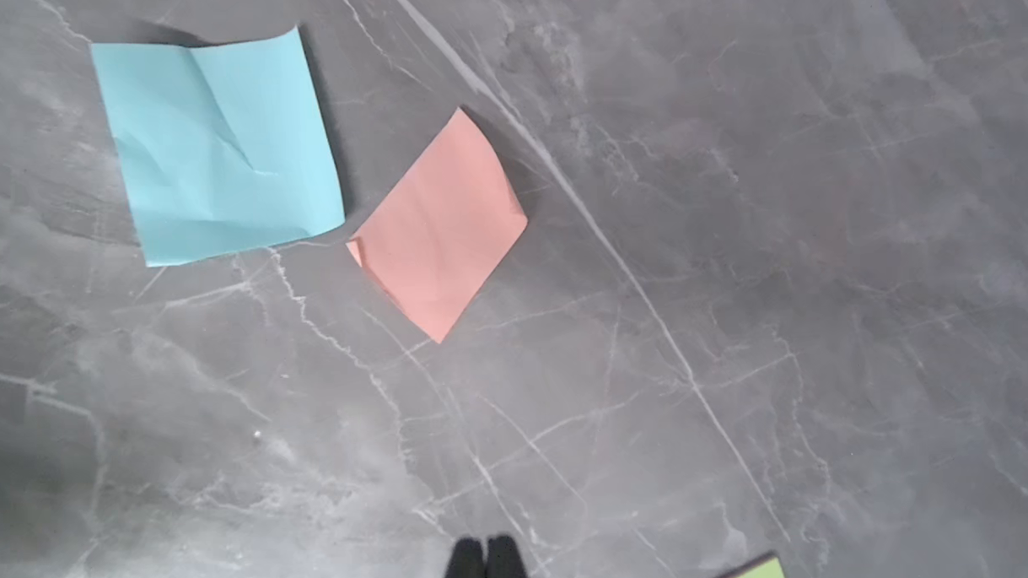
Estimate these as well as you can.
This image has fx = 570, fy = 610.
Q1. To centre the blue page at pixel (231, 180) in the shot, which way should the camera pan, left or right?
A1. Left

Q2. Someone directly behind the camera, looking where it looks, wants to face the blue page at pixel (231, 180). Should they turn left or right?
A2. Left

